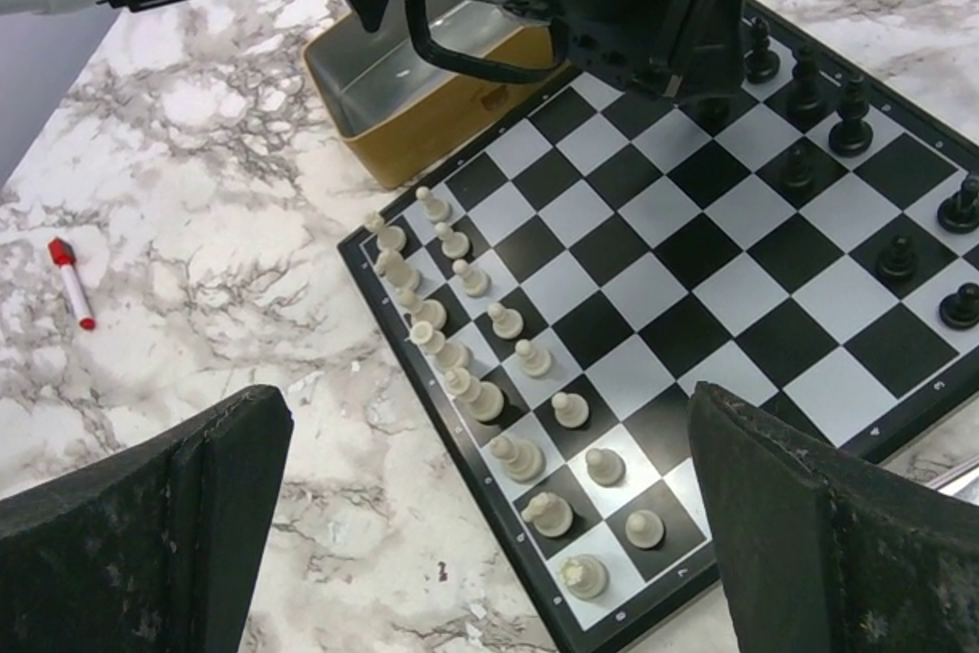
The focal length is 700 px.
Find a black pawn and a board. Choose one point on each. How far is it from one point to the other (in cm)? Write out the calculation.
Black pawn: at (851, 132), depth ≈ 32.7 cm
Board: at (682, 274), depth ≈ 34.0 cm
Gap in the image plane ≈ 10.3 cm
Depth gap = 34.0 - 32.7 = 1.3 cm
Straight-line distance = √(gap in the image plane² + depth gap²) = √(10.3² + 1.3²) = 10.4 cm
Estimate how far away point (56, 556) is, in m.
0.074
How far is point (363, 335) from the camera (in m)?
0.418
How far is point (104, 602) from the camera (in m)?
0.083
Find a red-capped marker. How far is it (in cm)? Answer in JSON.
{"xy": [59, 250], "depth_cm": 55.4}
